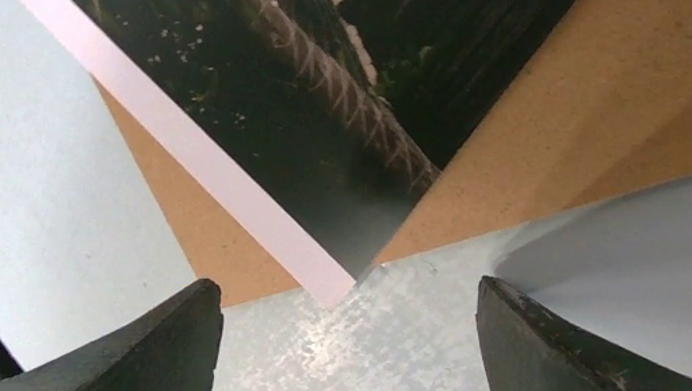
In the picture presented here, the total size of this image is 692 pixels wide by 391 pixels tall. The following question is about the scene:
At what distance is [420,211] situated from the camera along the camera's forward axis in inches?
5.89

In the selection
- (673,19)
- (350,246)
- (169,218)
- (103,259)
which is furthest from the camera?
(103,259)

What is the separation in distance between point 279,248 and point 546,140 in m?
0.09

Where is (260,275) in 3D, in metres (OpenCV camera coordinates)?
(-0.028, 0.026, 0.191)

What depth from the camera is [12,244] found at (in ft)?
0.98

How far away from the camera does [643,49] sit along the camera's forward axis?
0.359ft

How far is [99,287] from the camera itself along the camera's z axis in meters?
0.26

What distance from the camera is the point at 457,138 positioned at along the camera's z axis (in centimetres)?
13.6

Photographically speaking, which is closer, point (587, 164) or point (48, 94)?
point (587, 164)

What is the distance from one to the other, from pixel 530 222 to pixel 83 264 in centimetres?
20.9

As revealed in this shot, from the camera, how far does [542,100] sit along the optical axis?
0.405 feet

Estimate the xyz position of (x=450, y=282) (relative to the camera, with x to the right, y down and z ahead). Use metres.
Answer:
(0.028, 0.023, 0.154)

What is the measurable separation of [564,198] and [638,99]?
0.03 m

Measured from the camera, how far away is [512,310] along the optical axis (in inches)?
4.61

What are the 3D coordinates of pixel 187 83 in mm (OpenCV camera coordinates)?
(-49, -34, 181)

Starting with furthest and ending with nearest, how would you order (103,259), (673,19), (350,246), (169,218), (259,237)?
(103,259) > (169,218) > (259,237) > (350,246) > (673,19)

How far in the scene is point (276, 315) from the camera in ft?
0.65

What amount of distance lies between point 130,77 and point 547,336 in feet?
0.51

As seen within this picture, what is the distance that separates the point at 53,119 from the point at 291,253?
0.12 m

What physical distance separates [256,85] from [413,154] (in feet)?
0.17

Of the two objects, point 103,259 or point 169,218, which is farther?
point 103,259

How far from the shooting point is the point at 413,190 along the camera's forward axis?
14.8 cm

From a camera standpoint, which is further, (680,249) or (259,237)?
(259,237)
